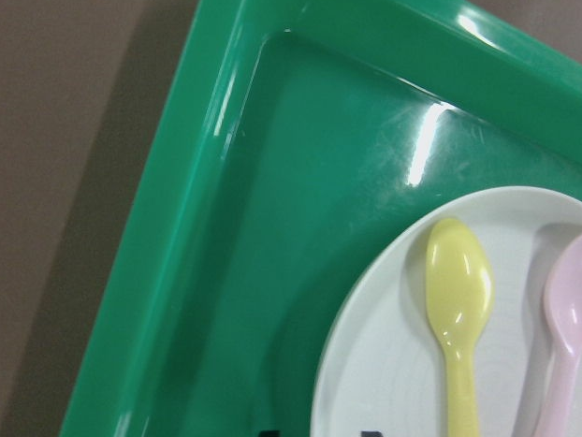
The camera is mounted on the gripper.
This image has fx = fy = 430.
Input: camera to point (91, 187) distance pls
(Unit: millimeters)
Output: Roughly 150 mm
Input: Which one's further back, point (370, 69) or point (137, 45)?
Output: Point (370, 69)
Input: Tell me how far into the scene point (260, 264) sits, measured from the camera. (Unit: millimeters)
Output: Roughly 165 mm
Input: Please tell me the depth of point (283, 398) as seen from the camera. (Unit: millimeters)
Output: Roughly 166 mm
Input: What is the depth value of point (260, 191) in millimeters?
Output: Roughly 166 mm
Input: How far does point (393, 211) lie from the point of view of this shot in millimeters?
Output: Roughly 182 mm
Input: how far is it point (260, 264) to point (370, 69)
(Unit: millimeters)
Output: Roughly 92 mm
